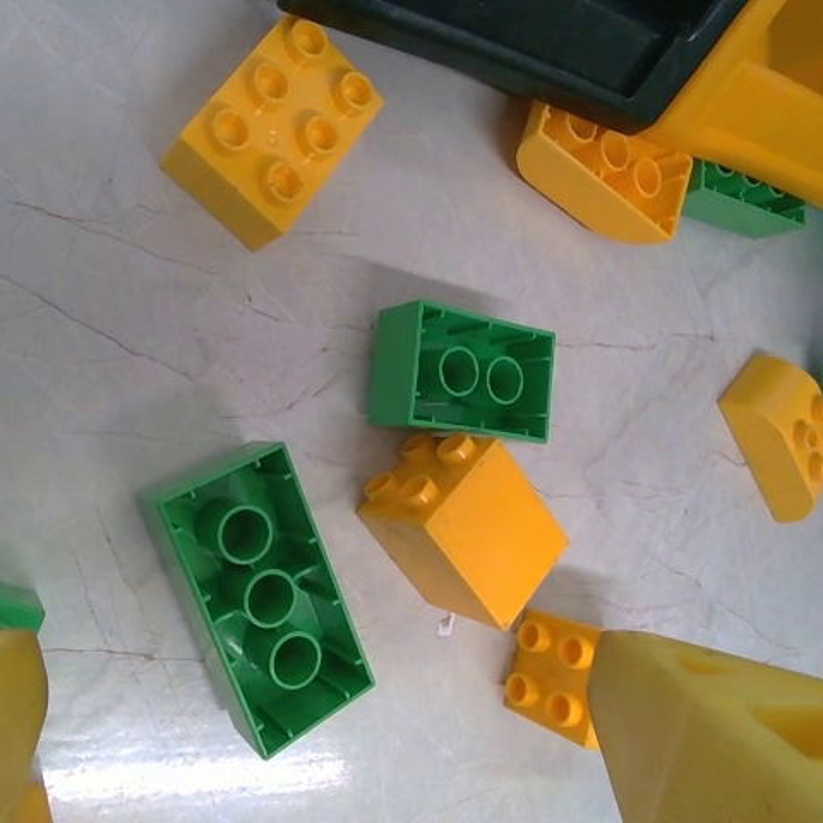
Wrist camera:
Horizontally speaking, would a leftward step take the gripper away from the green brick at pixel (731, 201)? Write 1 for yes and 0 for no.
1
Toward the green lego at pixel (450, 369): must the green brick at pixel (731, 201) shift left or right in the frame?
Left.
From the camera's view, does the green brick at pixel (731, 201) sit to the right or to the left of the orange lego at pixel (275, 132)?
Right.
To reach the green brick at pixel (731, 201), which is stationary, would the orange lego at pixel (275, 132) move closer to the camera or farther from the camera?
Farther.
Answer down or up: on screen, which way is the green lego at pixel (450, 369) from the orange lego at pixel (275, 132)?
Down.
